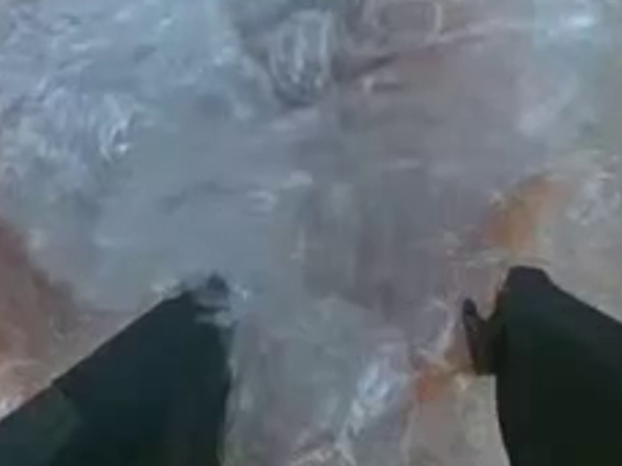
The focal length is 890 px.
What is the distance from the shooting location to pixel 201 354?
0.084 m

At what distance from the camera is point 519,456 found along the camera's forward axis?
3.88 inches

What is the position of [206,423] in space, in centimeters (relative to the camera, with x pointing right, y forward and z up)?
(-1.0, 8.8, -1.8)

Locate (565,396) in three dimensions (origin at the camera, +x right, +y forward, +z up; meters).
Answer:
(0.024, 0.086, -0.015)

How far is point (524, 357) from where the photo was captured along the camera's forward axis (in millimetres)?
95

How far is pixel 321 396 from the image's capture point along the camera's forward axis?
0.401 ft

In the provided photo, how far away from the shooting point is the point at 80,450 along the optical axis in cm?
6.4

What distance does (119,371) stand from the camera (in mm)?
77

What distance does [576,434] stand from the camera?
8.5 centimetres

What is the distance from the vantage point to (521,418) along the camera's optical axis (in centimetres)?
9.7

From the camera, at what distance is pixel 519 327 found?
96mm

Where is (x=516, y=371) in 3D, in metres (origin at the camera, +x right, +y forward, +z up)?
(0.022, 0.097, -0.015)
